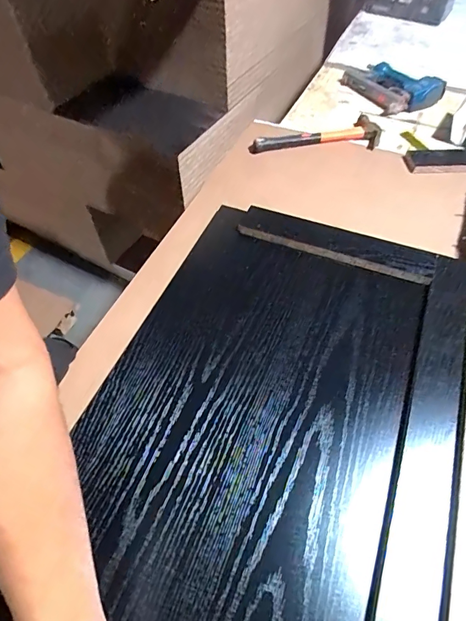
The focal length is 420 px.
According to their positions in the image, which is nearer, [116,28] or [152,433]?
[152,433]

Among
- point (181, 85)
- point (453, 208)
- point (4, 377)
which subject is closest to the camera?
point (4, 377)

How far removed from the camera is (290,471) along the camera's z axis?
1.449ft

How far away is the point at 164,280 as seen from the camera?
165.8 centimetres

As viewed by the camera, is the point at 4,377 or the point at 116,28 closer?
the point at 4,377

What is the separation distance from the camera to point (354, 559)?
1.294 feet

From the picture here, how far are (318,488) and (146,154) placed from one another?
2.967 feet

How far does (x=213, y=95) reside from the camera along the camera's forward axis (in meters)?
1.07

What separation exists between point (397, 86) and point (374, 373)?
57.2 centimetres

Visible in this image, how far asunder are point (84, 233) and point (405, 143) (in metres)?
1.12

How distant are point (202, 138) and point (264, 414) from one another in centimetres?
70.4

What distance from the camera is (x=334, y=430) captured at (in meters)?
0.46

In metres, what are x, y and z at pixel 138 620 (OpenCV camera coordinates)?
(-0.084, 0.277, 0.371)

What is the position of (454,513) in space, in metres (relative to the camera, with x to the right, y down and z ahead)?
(0.213, 0.195, 0.400)

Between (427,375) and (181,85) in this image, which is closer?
(427,375)

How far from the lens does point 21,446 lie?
0.25m

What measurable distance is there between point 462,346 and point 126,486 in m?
0.42

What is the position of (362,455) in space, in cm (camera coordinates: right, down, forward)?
(14.0, 15.7, 45.0)

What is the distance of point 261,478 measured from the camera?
43.9 cm

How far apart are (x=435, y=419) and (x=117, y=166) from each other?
0.98m

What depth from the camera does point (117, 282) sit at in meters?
1.73

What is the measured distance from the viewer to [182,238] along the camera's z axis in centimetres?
149.5

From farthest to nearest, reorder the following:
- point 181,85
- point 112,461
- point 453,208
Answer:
1. point 181,85
2. point 453,208
3. point 112,461
